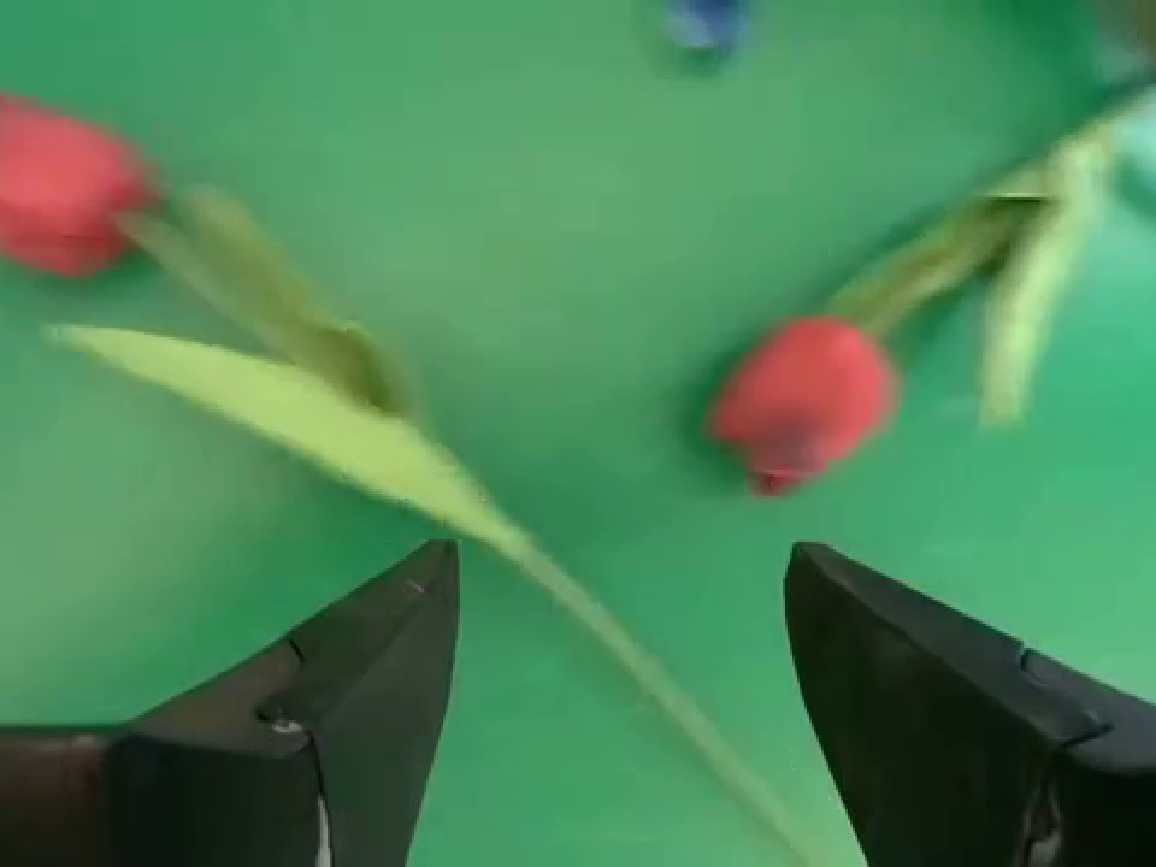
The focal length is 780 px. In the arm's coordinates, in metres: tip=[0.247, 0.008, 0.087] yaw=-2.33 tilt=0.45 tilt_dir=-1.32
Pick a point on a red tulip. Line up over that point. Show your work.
Red tulip: pixel (27, 179)
Where the gripper would land: (485, 531)
Offset right in the image ~ -0.097 m
Offset up in the image ~ 0.075 m
Image right, in the arm's axes = (cos(yaw), sin(yaw)) = (cos(-2.33), sin(-2.33)) = (-0.688, -0.725)
Image up, in the arm's axes = (-sin(yaw), cos(yaw)) = (0.725, -0.688)
Move = offset right * image right + offset up * image up = -0.097 * (-0.688, -0.725) + 0.075 * (0.725, -0.688) = (0.121, 0.019) m
Target = tip + move = (0.247, 0.008) + (0.121, 0.019) = (0.368, 0.027) m
Distance to move = sqrt(0.121**2 + 0.019**2) = 0.122 m
Lined up before moving (within 0.02 m)? 0.122 >= 0.02, so no
